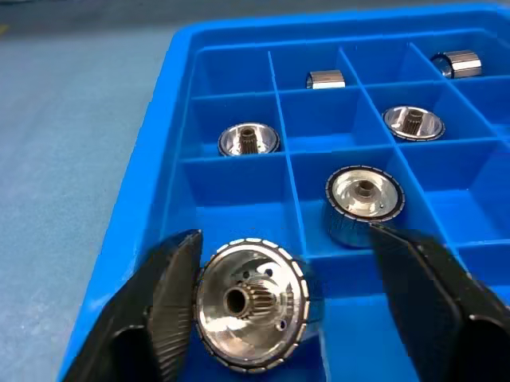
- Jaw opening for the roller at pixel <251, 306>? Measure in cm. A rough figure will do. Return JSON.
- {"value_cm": 4}
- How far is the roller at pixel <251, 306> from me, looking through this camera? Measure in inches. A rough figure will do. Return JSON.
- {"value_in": 4}
